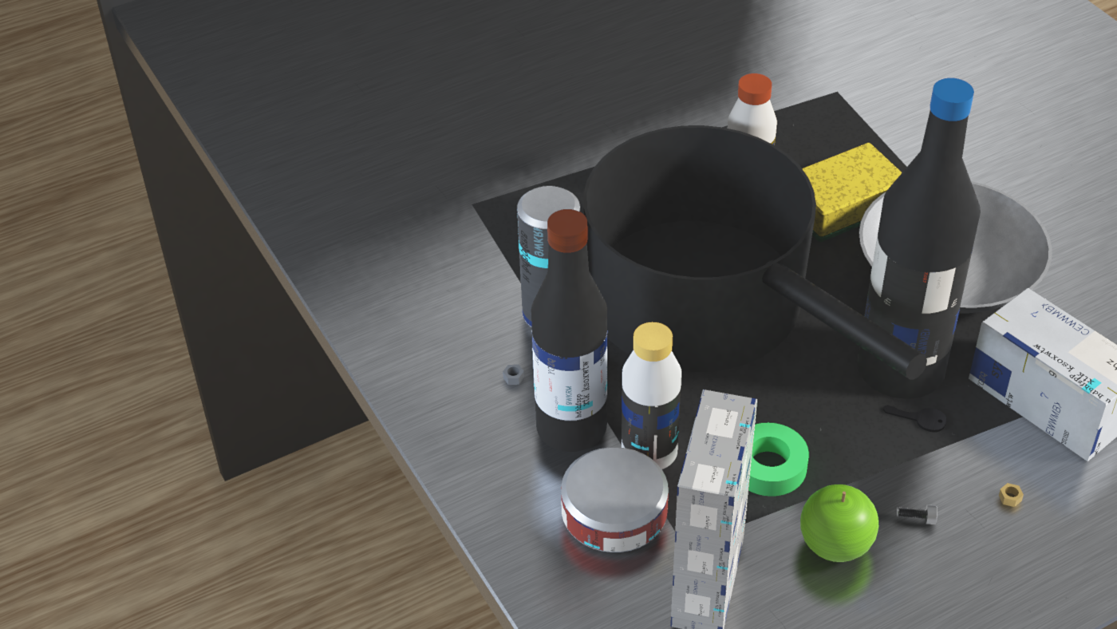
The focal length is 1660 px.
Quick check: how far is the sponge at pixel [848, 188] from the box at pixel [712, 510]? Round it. About 50 cm, straight-line.
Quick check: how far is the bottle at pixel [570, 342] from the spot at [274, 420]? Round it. About 120 cm, straight-line.
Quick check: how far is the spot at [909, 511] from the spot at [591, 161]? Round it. About 51 cm, straight-line.
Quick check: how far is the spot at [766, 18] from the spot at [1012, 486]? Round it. About 67 cm, straight-line.
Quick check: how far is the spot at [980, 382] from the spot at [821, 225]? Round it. About 22 cm, straight-line.
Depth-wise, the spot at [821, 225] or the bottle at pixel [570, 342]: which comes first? The bottle at pixel [570, 342] is closest.
